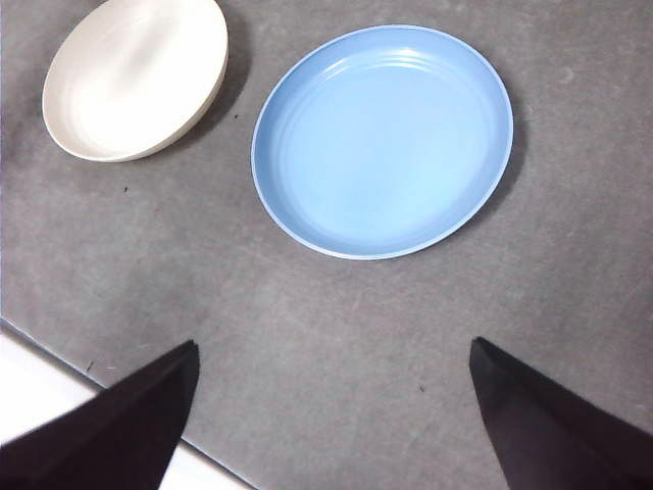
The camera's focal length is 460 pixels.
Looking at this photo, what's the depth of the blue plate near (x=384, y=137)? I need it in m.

It's about 0.371 m away.

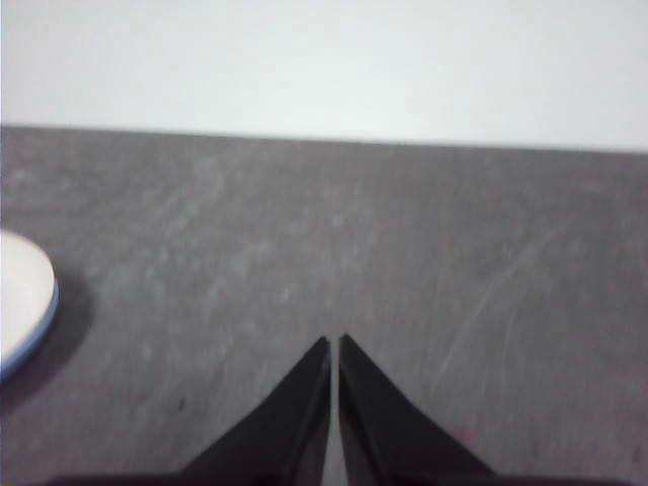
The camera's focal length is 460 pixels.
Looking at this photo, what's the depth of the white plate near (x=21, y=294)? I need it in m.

It's about 0.329 m away.

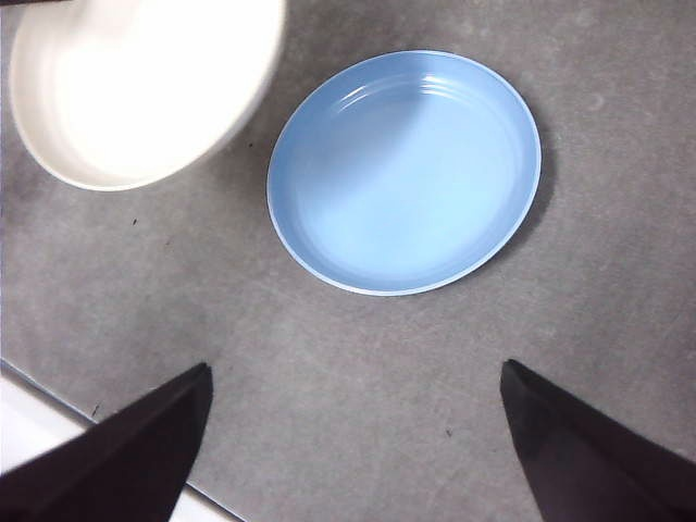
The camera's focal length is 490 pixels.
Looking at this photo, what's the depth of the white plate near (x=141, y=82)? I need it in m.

It's about 0.352 m away.

